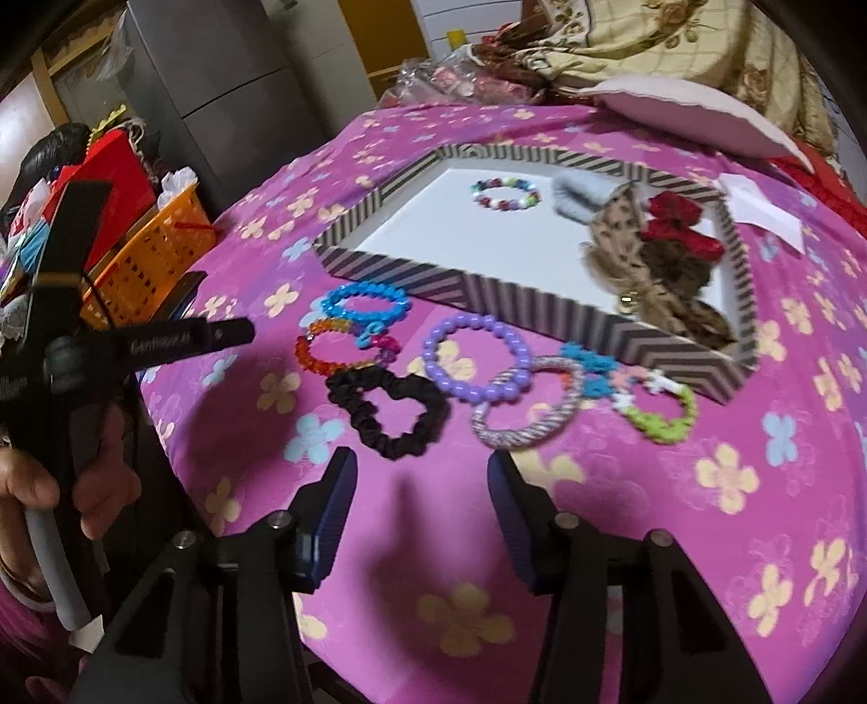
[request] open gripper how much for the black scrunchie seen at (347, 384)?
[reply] 49 millimetres
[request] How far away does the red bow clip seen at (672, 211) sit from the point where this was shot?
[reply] 199 millimetres
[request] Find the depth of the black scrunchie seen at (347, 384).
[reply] 201 millimetres
